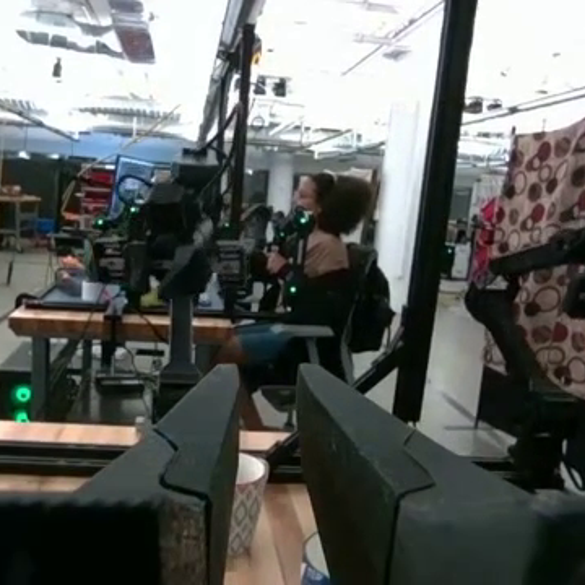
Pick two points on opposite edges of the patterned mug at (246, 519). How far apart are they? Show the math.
True size: about 11.8 cm
Edges: (242, 553), (254, 458)
Apparent size = sqrt((254 - 242)^2 + (553 - 458)^2) = 96 px
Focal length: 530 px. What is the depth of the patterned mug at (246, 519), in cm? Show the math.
Distance from the camera = focal length * true size / apparent size = 530 * 11.8 / 96 = 65.1 cm
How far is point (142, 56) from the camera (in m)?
4.778
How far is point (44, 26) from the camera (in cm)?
480.3
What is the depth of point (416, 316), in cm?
79.0
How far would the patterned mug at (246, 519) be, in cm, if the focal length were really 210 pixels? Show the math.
Distance from the camera = focal length * true size / apparent size = 210 * 11.8 / 96 = 25.8 cm
